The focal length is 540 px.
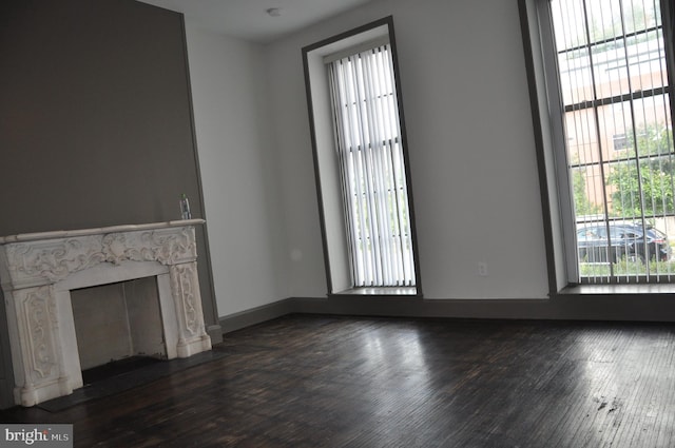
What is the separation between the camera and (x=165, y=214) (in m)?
4.81

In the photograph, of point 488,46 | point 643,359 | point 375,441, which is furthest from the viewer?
point 488,46

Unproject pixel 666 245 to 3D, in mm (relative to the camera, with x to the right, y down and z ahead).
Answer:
(2518, 162, 4113)

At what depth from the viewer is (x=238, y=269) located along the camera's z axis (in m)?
5.69

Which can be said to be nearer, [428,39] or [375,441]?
[375,441]

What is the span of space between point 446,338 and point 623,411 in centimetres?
182

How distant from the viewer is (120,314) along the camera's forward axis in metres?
4.75

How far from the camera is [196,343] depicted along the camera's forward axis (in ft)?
15.5

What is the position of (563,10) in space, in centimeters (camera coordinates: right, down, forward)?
(187, -177, 444)

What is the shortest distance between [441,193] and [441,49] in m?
1.33

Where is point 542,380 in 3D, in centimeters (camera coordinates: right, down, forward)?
(118, 90, 308)

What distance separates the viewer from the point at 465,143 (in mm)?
4863

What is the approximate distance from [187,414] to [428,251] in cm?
278

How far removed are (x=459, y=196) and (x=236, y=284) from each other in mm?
2459

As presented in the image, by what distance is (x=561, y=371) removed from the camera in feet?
10.5

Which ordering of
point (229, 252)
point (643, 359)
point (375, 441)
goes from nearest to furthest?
1. point (375, 441)
2. point (643, 359)
3. point (229, 252)

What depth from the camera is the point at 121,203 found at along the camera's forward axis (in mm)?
4473

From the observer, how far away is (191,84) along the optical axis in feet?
17.6

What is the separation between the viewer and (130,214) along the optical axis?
453cm

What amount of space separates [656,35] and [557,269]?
193 cm

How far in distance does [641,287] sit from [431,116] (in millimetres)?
2280

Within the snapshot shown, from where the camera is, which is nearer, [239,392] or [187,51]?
[239,392]
